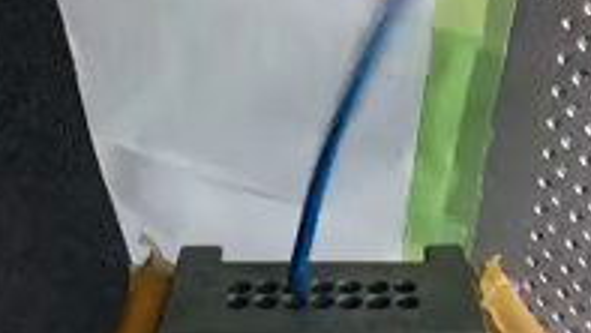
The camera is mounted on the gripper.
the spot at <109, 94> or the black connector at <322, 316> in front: the black connector at <322, 316>
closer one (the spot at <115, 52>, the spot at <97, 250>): the spot at <115, 52>
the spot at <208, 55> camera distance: 57 centimeters
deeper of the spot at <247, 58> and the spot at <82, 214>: the spot at <82, 214>
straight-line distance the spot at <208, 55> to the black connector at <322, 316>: 47 centimeters
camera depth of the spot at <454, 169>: 53 centimeters
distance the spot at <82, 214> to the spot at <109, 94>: 12 centimeters
